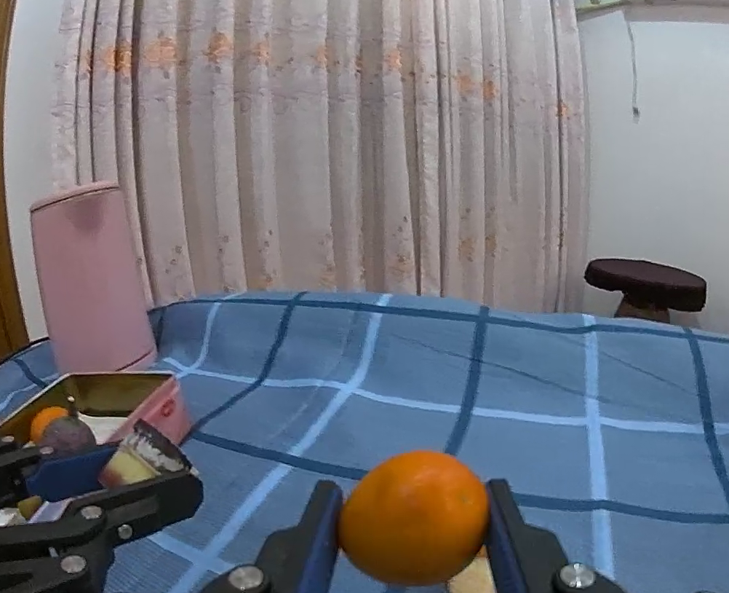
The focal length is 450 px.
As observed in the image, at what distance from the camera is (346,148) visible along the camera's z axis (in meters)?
1.396

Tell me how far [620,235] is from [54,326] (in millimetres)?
2594

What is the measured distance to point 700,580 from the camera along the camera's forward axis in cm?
14.6

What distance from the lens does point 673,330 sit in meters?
0.347

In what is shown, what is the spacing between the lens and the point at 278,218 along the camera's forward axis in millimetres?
1342

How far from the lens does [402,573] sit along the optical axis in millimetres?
89

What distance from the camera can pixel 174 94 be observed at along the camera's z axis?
101.6 centimetres

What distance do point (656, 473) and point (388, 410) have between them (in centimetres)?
21.5

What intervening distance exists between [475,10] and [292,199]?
1.161 meters

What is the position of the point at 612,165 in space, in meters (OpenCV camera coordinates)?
(1.378, -0.815, 2.209)

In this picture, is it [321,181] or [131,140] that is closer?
[131,140]

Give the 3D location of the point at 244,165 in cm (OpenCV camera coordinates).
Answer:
(-34.5, -38.4, 121.2)

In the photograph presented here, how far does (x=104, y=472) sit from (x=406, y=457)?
119 millimetres

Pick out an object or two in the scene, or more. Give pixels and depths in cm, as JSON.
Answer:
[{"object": "orange", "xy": [415, 516], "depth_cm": 9.0}, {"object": "cloth", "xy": [640, 407], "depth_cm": 30.7}]

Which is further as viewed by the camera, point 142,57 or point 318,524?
point 142,57

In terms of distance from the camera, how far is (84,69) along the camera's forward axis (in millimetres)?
841

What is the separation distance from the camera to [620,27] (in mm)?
1938

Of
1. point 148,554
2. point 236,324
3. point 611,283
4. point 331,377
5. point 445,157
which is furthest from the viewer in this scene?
point 611,283
